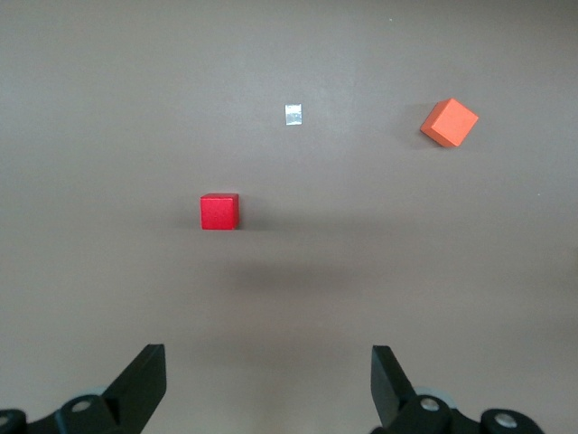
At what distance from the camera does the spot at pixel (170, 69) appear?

Depth: 52.3 cm.

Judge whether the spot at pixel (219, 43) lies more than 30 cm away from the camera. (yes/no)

Yes.

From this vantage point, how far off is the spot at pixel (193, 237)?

Roughly 57.5 cm from the viewpoint.

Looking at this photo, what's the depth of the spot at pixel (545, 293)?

It's about 58.9 cm away.

